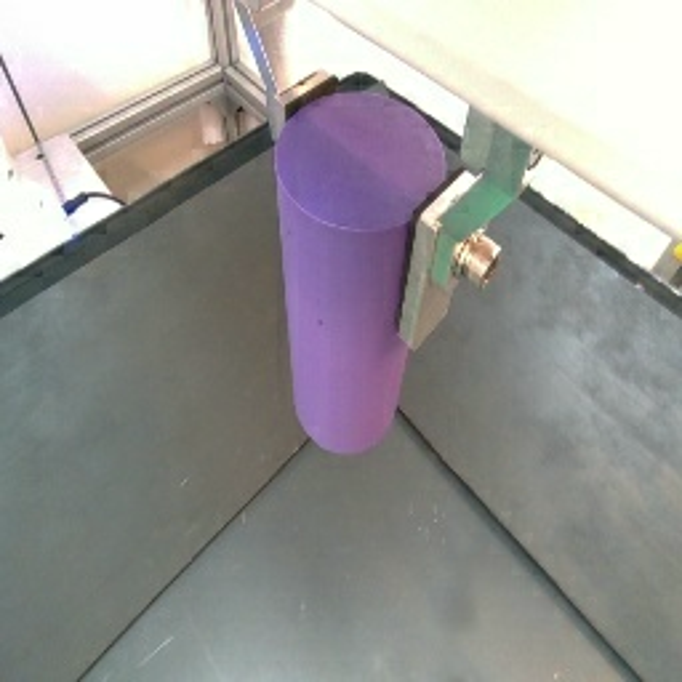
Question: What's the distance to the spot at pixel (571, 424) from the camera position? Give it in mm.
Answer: 372 mm

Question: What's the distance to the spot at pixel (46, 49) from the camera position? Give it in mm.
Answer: 670 mm

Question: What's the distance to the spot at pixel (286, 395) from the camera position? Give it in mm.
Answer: 417 mm

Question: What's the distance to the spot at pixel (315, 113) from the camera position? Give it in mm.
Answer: 146 mm

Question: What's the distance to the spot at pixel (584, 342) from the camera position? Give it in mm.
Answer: 370 mm

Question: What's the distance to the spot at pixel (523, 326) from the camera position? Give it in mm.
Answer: 395 mm

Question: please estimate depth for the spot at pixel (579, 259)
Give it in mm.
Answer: 377 mm

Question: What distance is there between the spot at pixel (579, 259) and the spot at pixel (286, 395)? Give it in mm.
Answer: 290 mm

